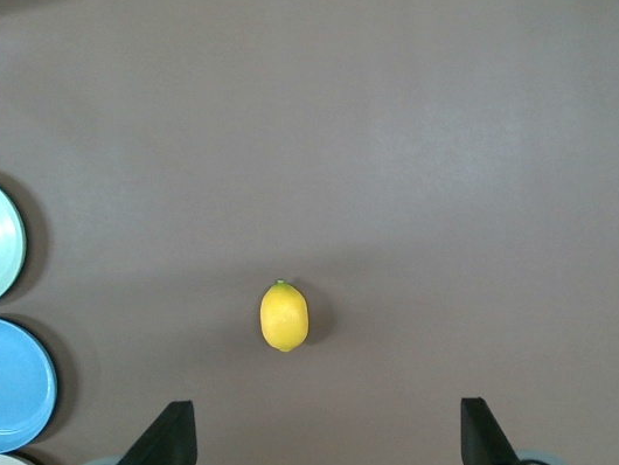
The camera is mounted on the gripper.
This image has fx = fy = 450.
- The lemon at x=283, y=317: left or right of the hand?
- Left
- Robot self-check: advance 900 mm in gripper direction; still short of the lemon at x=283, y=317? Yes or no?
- No
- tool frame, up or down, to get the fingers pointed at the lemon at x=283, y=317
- Down
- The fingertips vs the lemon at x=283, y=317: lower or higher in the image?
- Lower
